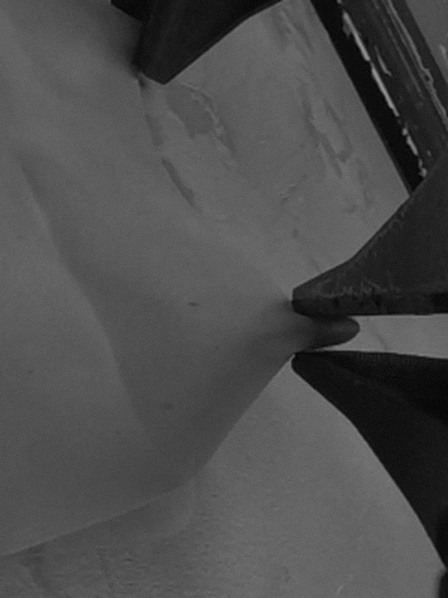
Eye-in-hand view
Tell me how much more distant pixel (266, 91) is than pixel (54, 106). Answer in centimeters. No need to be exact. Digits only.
10
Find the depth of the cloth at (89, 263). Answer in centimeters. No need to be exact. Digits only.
15
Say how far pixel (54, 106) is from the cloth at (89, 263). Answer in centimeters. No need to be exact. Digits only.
4
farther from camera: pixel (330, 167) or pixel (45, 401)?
pixel (330, 167)
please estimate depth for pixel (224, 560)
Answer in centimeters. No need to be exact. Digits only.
15
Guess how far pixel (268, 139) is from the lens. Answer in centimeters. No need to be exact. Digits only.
24
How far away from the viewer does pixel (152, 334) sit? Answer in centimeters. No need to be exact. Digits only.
15
